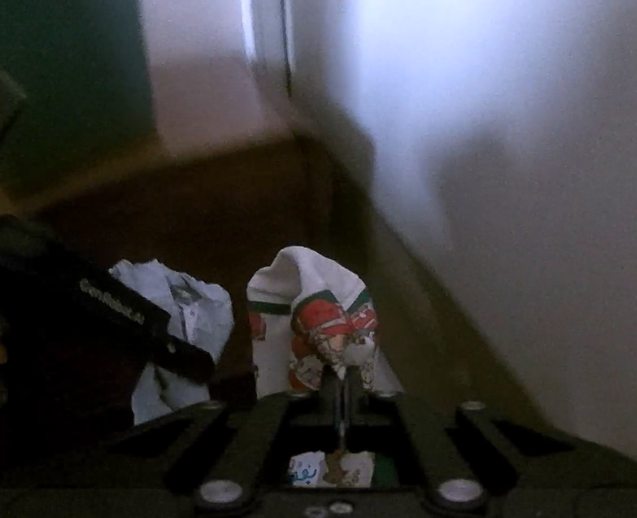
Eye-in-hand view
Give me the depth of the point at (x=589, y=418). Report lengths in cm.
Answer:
21.5
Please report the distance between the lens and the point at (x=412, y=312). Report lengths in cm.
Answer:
45.7
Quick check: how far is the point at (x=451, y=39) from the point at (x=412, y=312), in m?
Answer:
0.299
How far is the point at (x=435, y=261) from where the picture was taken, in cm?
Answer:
38.2
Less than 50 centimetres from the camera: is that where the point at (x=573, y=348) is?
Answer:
Yes.
